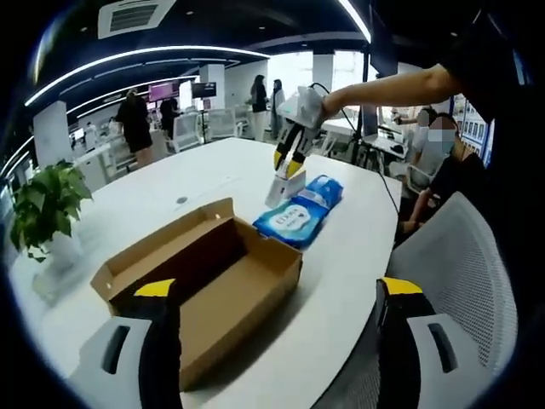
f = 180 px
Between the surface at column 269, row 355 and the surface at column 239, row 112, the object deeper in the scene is the surface at column 239, row 112.
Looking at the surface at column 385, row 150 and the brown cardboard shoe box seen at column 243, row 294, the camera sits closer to the brown cardboard shoe box seen at column 243, row 294.
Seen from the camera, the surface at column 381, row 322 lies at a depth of 6.4 centimetres.
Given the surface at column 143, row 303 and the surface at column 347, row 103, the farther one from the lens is the surface at column 347, row 103.
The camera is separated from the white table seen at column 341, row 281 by 30.9 centimetres.
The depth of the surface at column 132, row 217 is 44.4 centimetres.
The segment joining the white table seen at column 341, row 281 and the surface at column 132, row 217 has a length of 62.7 centimetres.
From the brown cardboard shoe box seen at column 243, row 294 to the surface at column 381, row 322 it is 26.7 centimetres.
